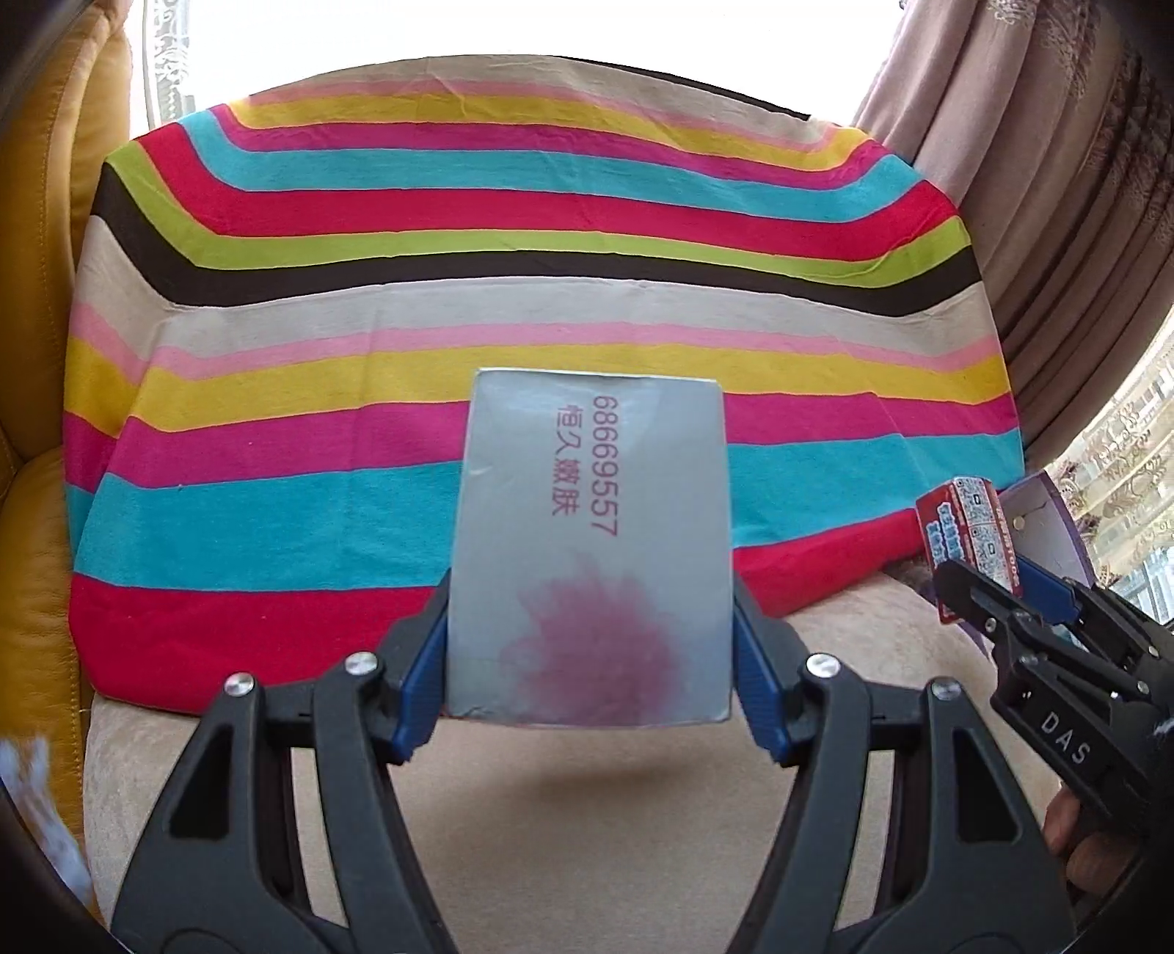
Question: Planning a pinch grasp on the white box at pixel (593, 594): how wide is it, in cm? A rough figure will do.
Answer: I'd say 6 cm.

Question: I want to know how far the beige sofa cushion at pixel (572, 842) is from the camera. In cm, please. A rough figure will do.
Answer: It's roughly 13 cm from the lens.

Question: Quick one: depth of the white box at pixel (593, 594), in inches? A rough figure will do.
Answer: 4 in.

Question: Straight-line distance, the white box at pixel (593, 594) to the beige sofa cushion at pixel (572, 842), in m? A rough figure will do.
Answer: My estimate is 0.12 m.

